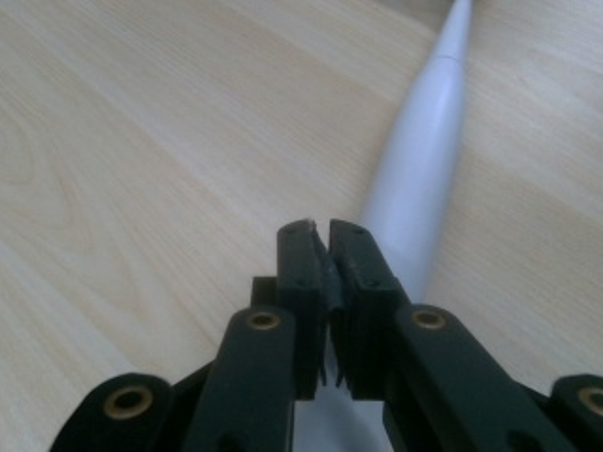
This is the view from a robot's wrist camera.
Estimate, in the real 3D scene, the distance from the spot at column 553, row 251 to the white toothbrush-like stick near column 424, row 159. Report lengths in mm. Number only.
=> 53
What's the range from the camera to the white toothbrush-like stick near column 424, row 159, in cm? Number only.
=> 15.1
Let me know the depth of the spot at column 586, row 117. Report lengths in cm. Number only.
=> 16.9
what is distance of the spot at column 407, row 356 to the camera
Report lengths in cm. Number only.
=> 6.4
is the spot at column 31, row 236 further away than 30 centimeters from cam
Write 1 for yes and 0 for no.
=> 0
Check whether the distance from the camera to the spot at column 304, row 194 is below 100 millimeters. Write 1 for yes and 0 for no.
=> 0
